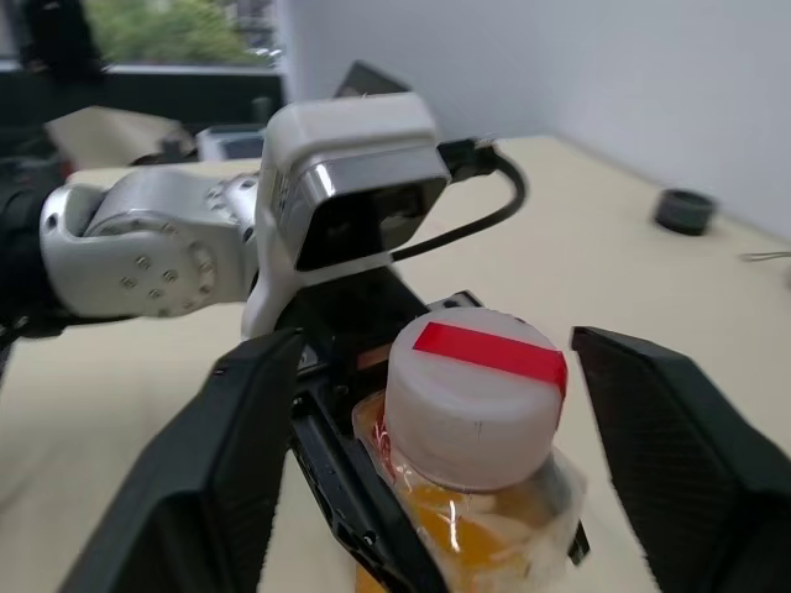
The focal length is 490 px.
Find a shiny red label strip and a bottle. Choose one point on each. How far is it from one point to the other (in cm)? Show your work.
Shiny red label strip: pixel (507, 355), depth ≈ 10.6 cm
Bottle: pixel (457, 433), depth ≈ 9.7 cm
Offset in the image plane ≈ 1.9 cm
Depth offset = 10.6 - 9.7 = 0.9 cm
Straight-line distance = √(offset in the image plane² + depth offset²) = √(1.9² + 0.9²) = 2.1 cm
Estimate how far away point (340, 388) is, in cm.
14.7
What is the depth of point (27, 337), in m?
0.222
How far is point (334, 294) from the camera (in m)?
0.167
